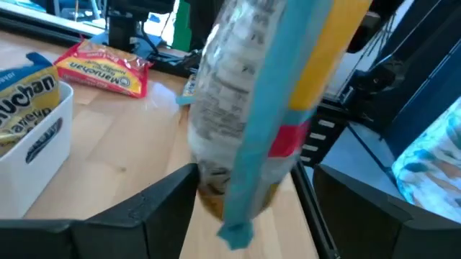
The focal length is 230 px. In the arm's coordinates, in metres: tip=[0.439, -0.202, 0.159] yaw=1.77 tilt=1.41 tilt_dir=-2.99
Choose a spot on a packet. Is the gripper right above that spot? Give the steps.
Packet: at (94, 65)
Where the gripper would land: below the image
Offset right in the image: about -0.235 m
Offset up in the image: about 0.324 m
Image right, in the arm's axes = (cos(yaw), sin(yaw)) = (cos(1.77), sin(1.77)) = (-0.198, 0.980)
Image up, in the arm's axes = (-sin(yaw), cos(yaw)) = (-0.980, -0.198)
Move = offset right * image right + offset up * image up = -0.235 * (-0.198, 0.980) + 0.324 * (-0.980, -0.198) = (-0.271, -0.294) m
Goal = tip + move = (0.439, -0.202) + (-0.271, -0.294) = (0.168, -0.496) m
Length of the move = sqrt((-0.271)^2 + (-0.294)^2) = 0.400 m
Lined up (within 0.02 m)? 0.400 >= 0.02, so no
